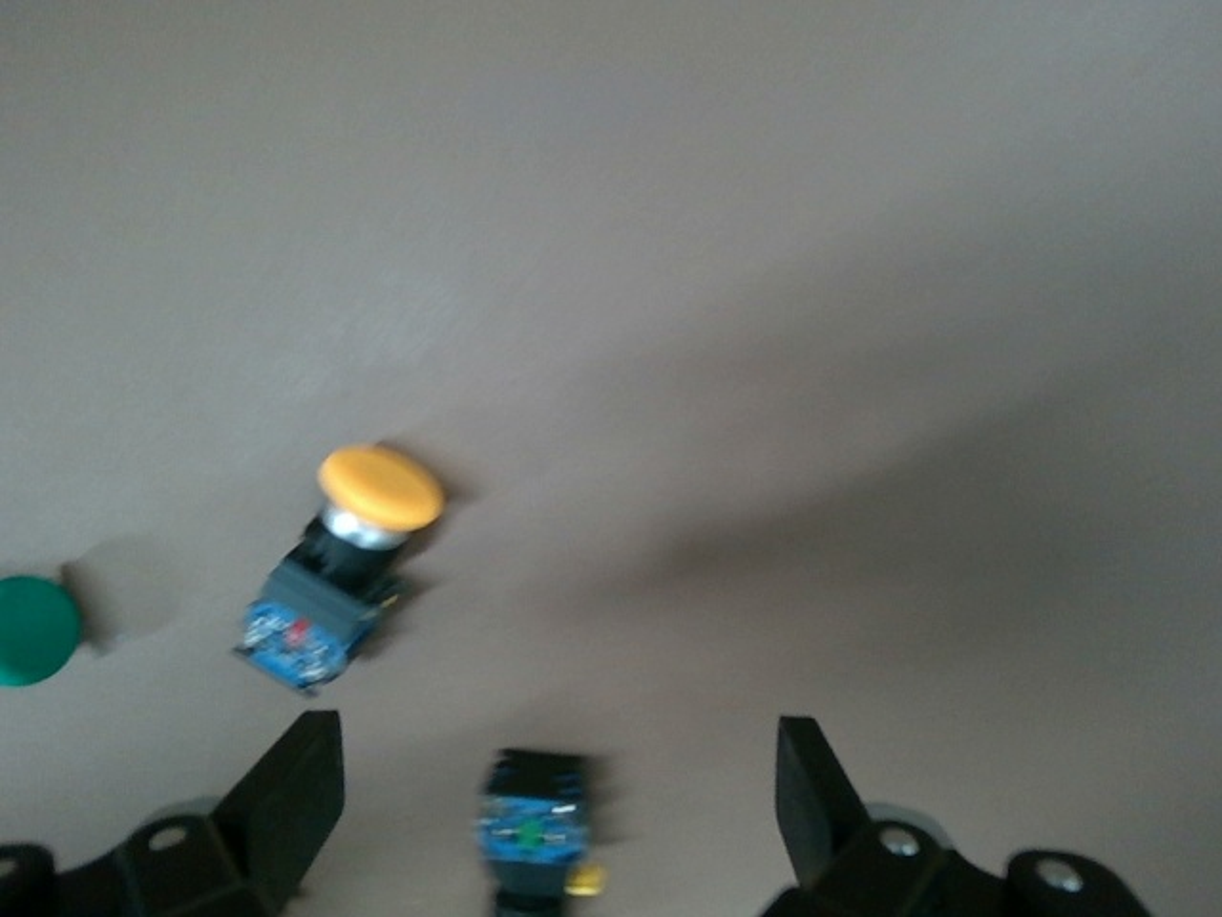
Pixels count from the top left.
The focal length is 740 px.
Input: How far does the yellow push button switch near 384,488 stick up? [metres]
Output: 0.032
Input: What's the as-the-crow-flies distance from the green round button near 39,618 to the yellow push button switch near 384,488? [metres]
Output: 0.147
